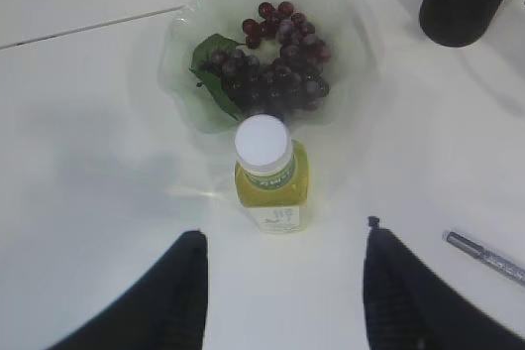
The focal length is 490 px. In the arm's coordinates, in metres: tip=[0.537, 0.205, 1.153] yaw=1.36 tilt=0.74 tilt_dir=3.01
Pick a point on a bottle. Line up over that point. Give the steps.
Bottle: pixel (271, 167)
Going straight down, the gripper lands at: (307, 313)
Error right in the image ≈ -0.020 m
Error up in the image ≈ 0.088 m
Image right, in the arm's axes = (cos(yaw), sin(yaw)) = (cos(1.36), sin(1.36)) = (0.209, 0.978)
Image up, in the arm's axes = (-sin(yaw), cos(yaw)) = (-0.978, 0.209)
Move = error right × image right + error up × image up = -0.020 × (0.209, 0.978) + 0.088 × (-0.978, 0.209) = (-0.090, -0.001) m
Goal = tip + move = (0.537, 0.205) + (-0.090, -0.001) = (0.447, 0.204) m
Distance to move = √((-0.090)² + (-0.001)²) = 0.090 m
Already lined up (within 0.02 m)? 0.090 ≥ 0.02, so no
